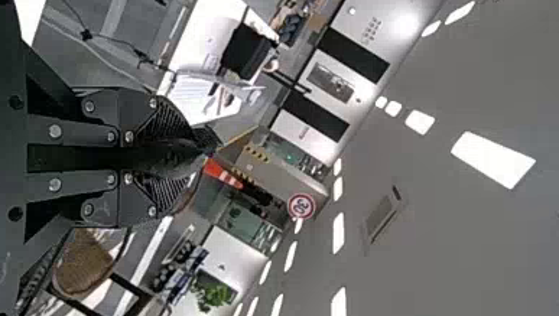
- Tell me how far into the scene pixel (198, 48) sits, measured from the camera.
- 114 centimetres
- farther from camera: pixel (494, 87) or pixel (533, 126)?
- Pixel (494, 87)
- Distance of pixel (509, 165) from the lens?
- 239 centimetres
- What's the depth of pixel (532, 227) in this frame?
- 190 centimetres
- How long would a straight line from pixel (532, 227) to pixel (494, 87) be?
- 197 centimetres
- 200 centimetres — is pixel (341, 230) closer than that to the camera? Return a boolean.
- False
- i need the depth for pixel (357, 85)
- 910 centimetres
